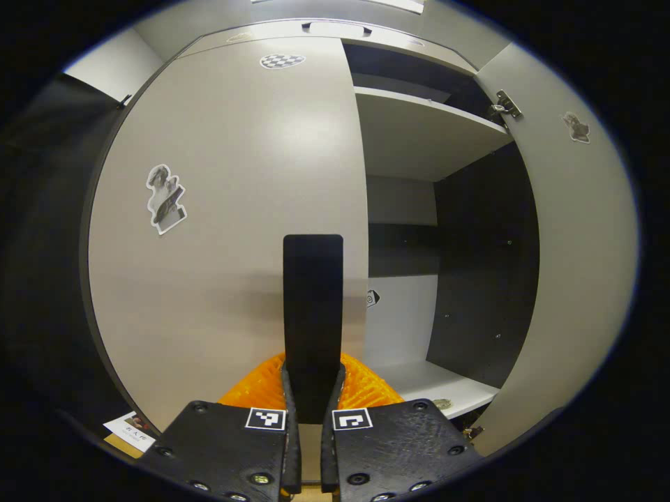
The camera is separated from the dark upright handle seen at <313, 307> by 11 centimeters.
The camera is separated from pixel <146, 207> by 12 centimeters.
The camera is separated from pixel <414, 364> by 46 centimeters.
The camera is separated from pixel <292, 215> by 13 centimeters.
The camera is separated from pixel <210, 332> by 13 centimeters.
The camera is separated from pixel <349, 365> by 11 centimeters.
